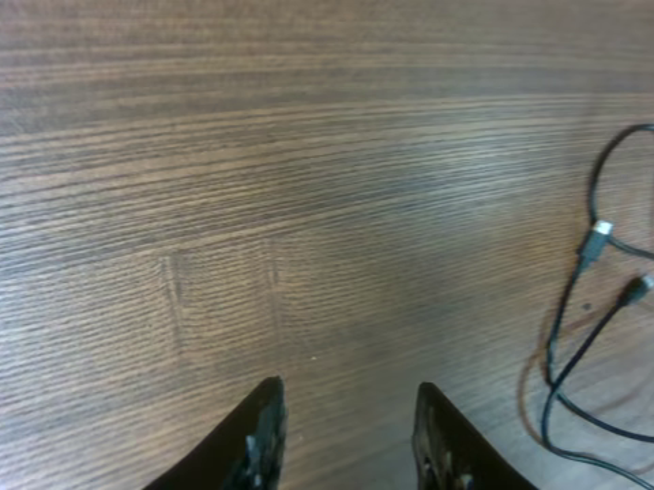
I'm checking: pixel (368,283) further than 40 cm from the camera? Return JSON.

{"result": false}

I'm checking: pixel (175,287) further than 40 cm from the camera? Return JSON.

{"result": false}

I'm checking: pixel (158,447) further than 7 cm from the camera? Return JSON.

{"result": true}

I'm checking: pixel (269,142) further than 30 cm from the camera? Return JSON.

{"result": false}

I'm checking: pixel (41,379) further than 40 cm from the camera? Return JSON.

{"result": false}

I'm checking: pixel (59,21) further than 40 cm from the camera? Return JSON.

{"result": false}

